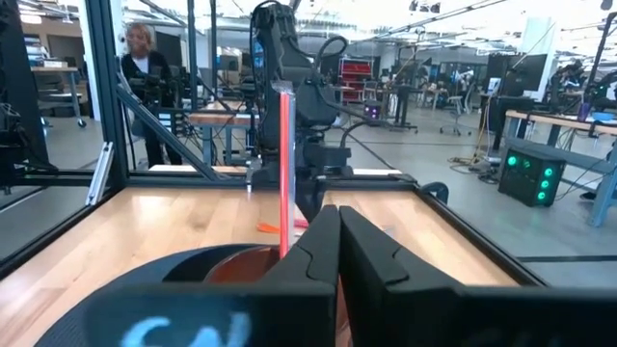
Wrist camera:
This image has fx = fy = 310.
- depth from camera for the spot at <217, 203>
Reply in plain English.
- About 0.67 metres from the camera.
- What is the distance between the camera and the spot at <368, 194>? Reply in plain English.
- It's roughly 0.77 metres from the lens.
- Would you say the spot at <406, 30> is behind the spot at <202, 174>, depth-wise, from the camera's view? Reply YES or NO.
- YES.
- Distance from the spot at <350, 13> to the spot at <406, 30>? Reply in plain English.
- Around 0.86 metres, point to point.
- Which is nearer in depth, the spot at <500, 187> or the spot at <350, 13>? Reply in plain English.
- The spot at <500, 187> is closer to the camera.
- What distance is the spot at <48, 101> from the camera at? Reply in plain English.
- The spot at <48, 101> sits about 3.45 metres away.
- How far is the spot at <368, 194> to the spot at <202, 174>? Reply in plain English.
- They're about 0.42 metres apart.
